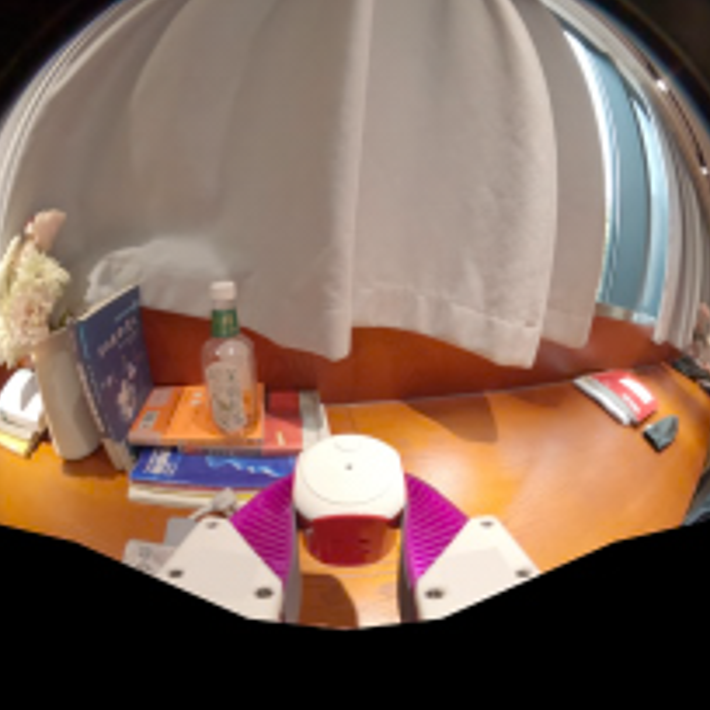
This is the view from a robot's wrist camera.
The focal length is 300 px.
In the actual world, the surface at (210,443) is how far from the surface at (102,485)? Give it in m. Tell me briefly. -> Estimated: 0.205 meters.
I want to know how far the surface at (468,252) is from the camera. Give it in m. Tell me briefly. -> About 0.415 meters.
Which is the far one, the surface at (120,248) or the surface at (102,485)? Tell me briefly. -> It would be the surface at (120,248).
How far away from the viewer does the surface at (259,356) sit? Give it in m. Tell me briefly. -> That's 0.495 meters.
